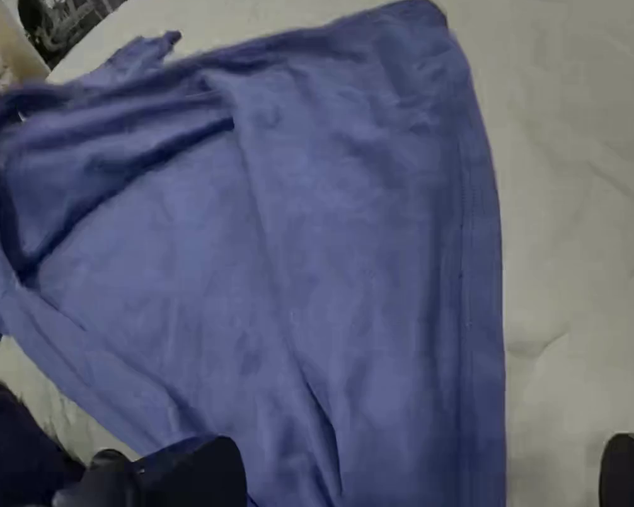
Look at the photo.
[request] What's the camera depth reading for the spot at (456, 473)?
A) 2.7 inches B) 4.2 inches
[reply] B
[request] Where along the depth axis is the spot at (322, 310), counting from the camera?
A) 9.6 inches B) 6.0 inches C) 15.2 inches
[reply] B
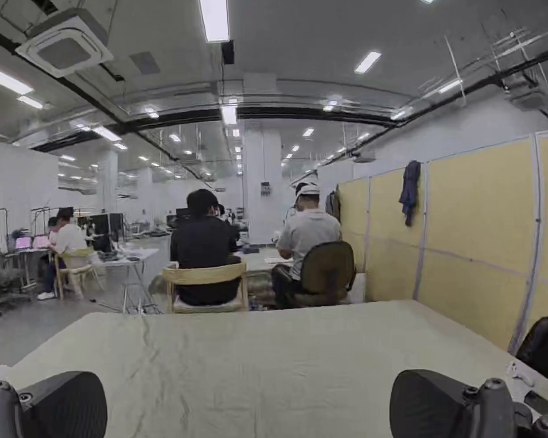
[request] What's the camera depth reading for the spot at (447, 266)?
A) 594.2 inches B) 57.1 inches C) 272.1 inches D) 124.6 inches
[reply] B
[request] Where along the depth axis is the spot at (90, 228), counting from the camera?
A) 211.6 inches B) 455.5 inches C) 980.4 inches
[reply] A
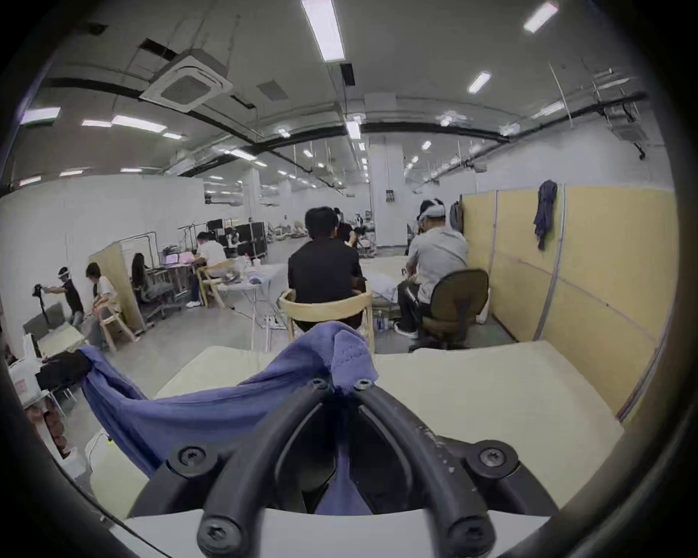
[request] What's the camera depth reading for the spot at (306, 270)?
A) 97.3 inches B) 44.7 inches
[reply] B
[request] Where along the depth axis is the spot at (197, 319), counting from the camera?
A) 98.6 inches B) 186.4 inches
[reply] A
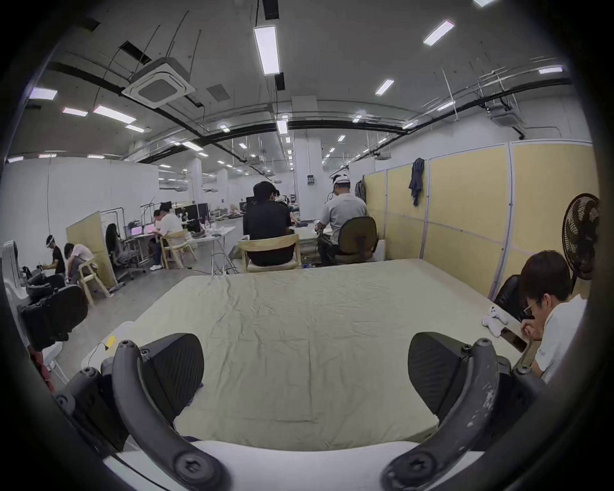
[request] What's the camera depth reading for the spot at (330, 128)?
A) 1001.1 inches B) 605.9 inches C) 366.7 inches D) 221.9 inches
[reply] D
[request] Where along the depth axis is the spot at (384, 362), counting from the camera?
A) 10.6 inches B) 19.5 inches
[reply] B
